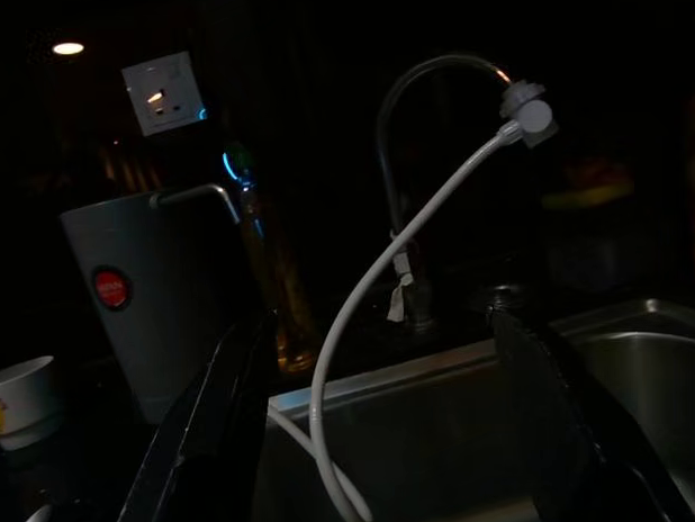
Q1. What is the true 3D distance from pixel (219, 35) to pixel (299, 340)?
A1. around 14.3 inches

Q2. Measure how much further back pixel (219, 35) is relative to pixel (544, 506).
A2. around 17.2 inches

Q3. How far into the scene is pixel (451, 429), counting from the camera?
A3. around 19.5 inches

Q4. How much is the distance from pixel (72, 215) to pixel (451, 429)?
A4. around 17.3 inches

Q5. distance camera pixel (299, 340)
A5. around 20.9 inches

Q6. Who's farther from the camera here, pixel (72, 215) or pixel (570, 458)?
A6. pixel (72, 215)

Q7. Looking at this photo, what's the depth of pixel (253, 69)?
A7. around 21.1 inches

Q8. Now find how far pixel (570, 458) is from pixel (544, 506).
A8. around 1.0 inches

